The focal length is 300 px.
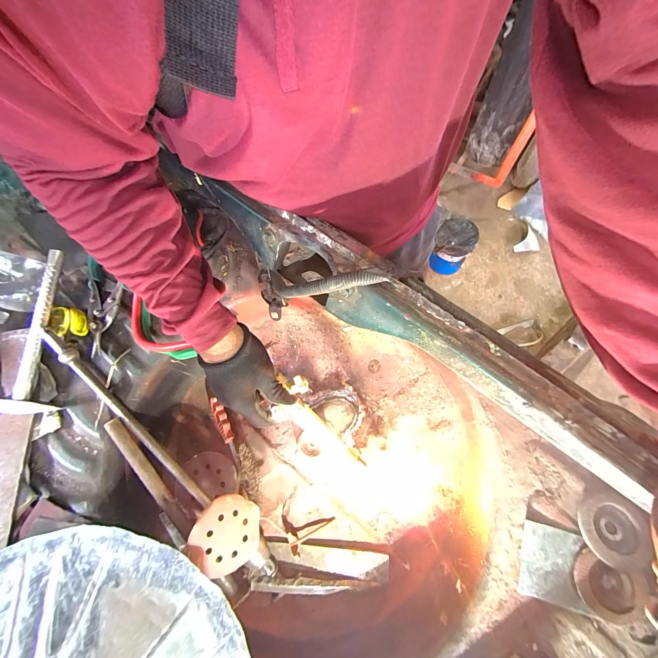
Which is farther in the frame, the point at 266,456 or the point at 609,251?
the point at 266,456

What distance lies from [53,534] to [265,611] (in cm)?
35.7

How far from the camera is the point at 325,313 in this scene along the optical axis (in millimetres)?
666

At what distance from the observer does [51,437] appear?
19.77 inches

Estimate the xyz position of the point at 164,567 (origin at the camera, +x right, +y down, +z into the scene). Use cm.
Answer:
(-23.9, 34.6, 43.7)

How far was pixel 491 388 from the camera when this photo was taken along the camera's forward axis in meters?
0.265

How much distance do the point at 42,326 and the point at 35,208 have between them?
26.9cm

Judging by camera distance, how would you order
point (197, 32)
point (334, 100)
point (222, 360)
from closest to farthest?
point (197, 32), point (334, 100), point (222, 360)

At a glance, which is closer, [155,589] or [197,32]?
[197,32]

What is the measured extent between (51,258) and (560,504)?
0.886 m

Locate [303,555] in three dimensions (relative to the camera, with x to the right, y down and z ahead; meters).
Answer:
(-0.045, 0.407, 0.541)

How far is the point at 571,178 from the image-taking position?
207mm

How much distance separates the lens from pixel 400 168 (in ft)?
0.900

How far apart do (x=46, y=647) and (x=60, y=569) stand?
0.272 feet

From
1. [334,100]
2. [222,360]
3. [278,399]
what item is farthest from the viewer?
[278,399]

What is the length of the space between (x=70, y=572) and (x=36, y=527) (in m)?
0.088

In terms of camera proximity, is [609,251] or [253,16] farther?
[609,251]

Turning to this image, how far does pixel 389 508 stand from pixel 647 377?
49.0 centimetres

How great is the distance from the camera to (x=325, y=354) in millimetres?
669

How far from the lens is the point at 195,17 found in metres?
0.138

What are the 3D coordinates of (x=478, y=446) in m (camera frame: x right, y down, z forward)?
(0.245, 0.193, 0.494)

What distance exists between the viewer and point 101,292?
0.568 m

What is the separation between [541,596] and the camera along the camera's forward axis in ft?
1.289
